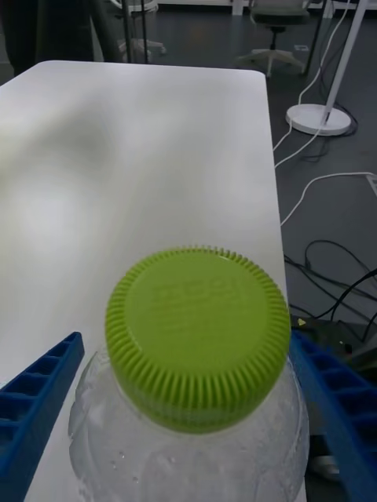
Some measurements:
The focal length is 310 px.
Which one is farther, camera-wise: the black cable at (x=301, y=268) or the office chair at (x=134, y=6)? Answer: office chair
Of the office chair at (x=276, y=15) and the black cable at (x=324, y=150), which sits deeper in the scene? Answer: office chair
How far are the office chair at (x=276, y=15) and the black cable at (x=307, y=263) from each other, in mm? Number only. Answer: 2466
